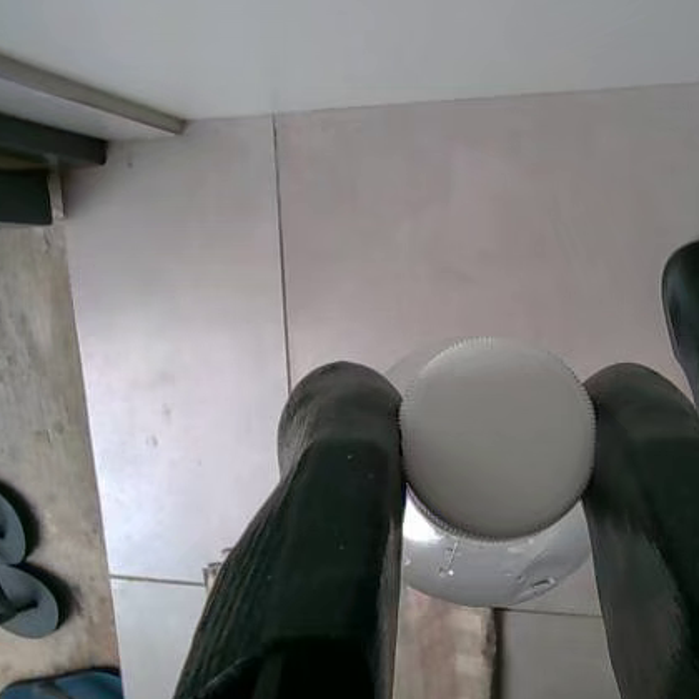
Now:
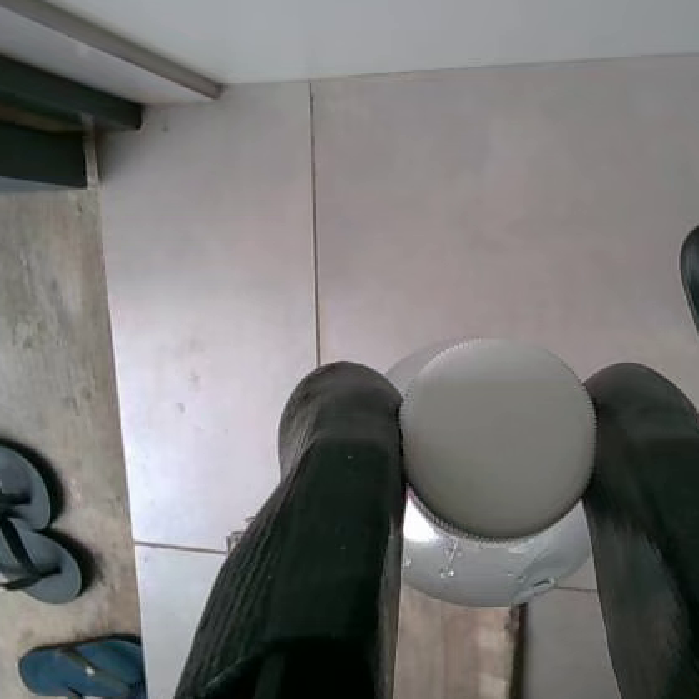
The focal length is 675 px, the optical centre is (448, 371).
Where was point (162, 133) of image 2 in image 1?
[126, 169]
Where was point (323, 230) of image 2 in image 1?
[291, 263]
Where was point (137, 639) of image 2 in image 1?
[116, 671]
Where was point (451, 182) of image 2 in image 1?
[417, 214]
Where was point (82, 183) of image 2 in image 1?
[48, 220]
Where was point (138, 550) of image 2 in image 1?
[115, 583]
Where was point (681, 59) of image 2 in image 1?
[639, 91]
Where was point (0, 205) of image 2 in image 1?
out of view
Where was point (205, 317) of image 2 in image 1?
[175, 350]
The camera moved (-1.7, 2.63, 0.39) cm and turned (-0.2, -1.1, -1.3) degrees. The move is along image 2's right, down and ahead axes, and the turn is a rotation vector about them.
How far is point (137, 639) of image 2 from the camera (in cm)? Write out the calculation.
In image 1: (116, 671)
Lens distortion: small
Corrected for the turn = (116, 671) rotated by (0.2, 1.1, 1.3) degrees = (126, 658)
Parallax in y = 658 - 639 = 19 px
Pixels from centre = 658 - 371 = 287 px
Depth = (focal length × move down - pixels from centre × move ahead) / parallax = (675 × 2.63 - 287 × 0.39) / 19 = (1775.25 - 111.93) / 19 = 1663.32 / 19 = 87.5 cm
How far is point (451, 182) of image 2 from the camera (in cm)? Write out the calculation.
In image 1: (417, 214)
Lens distortion: small
Corrected for the turn = (417, 214) rotated by (0.2, 1.1, 1.3) degrees = (434, 211)
Parallax in y = 211 - 182 = 29 px
Pixels from centre = 211 - 371 = -160 px
Depth = (focal length × move down - pixels from centre × move ahead) / parallax = (675 × 2.63 - (-160) × 0.39) / 29 = (1775.25 - (-62.4)) / 29 = 1837.65 / 29 = 63.4 cm
